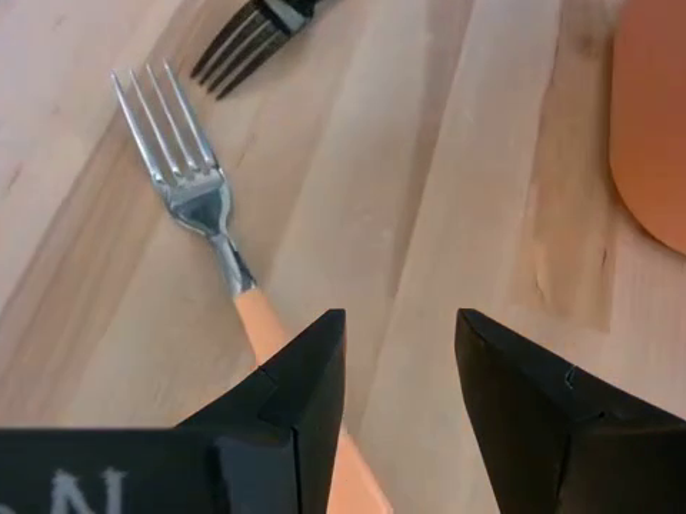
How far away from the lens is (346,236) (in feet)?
0.58

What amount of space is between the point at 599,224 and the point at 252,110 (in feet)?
0.51

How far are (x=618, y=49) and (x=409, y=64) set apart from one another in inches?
3.80

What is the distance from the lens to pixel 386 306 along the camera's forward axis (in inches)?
6.74

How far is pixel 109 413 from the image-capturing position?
0.486 ft

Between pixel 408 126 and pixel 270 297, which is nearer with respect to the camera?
pixel 270 297

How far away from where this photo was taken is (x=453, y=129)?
0.20 m

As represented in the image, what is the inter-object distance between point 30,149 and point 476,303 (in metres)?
0.17

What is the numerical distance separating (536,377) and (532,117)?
0.17 metres

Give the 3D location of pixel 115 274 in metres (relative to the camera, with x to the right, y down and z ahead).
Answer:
(-0.077, 0.006, 0.162)

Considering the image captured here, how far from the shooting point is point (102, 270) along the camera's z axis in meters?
0.16

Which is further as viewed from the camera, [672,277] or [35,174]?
[672,277]

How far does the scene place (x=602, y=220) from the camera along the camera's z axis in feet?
0.65

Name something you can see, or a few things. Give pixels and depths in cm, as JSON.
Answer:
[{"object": "orange-handled fork", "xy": [222, 234], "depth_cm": 16.9}]

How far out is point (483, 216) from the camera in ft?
0.62

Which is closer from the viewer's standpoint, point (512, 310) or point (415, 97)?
point (512, 310)

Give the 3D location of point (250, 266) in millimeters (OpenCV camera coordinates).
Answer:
(-33, 3, 169)

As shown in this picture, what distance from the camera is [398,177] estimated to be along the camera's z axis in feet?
0.62
